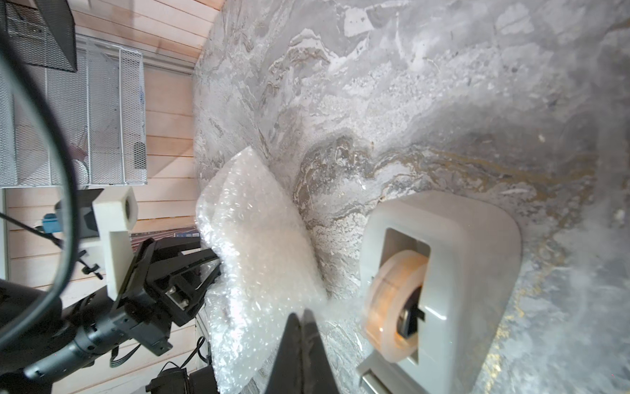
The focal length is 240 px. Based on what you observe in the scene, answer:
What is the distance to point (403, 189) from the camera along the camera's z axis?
168 millimetres

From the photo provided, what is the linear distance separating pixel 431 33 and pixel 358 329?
21.2cm

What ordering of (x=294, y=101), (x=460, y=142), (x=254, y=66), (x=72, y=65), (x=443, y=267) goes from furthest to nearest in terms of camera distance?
1. (x=72, y=65)
2. (x=254, y=66)
3. (x=294, y=101)
4. (x=460, y=142)
5. (x=443, y=267)

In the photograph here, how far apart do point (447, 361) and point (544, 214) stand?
7.5 cm

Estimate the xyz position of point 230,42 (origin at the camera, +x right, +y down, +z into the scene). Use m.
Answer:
(-0.157, -0.267, 0.425)

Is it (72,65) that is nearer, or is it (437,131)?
(437,131)

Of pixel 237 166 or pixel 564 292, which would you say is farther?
pixel 237 166

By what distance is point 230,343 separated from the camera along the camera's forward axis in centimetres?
20.1

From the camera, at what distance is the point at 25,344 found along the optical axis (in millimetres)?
188

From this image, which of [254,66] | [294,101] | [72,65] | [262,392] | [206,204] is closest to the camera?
[262,392]

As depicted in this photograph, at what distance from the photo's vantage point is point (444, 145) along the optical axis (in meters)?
0.145

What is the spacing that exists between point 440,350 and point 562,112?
0.355 ft

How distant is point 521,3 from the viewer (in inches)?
4.50

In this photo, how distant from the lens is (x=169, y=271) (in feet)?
0.691

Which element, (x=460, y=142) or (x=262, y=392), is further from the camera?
(x=460, y=142)

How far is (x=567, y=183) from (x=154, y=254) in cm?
30.0

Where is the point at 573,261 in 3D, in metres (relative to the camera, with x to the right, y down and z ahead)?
(0.109, 0.025, 0.107)

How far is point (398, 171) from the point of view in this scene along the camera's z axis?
0.559ft

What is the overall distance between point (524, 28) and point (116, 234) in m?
0.302

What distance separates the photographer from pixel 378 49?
0.177 meters

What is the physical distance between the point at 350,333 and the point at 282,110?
23.6 centimetres

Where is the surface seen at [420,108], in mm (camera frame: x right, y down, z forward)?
(67, -53, 155)

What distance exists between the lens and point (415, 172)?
0.526ft
